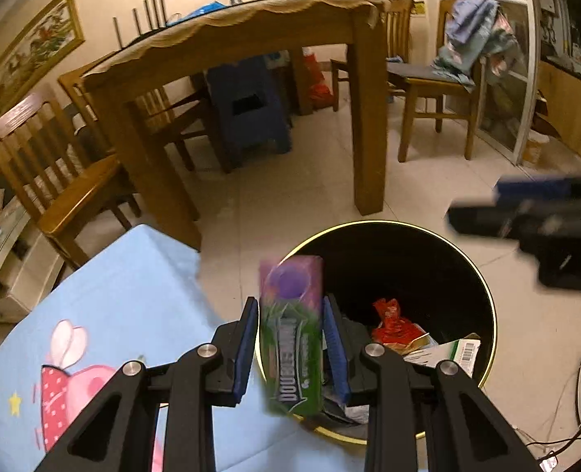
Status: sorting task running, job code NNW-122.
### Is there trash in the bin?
Yes, there are some wrappers and packaging inside it.

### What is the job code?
The job code is NNW-122.

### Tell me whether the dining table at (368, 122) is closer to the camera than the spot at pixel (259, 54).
no

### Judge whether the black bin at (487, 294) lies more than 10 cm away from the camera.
yes

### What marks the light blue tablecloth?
It has a colourful printed pattern with pink and red shapes.

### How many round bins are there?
Just one.

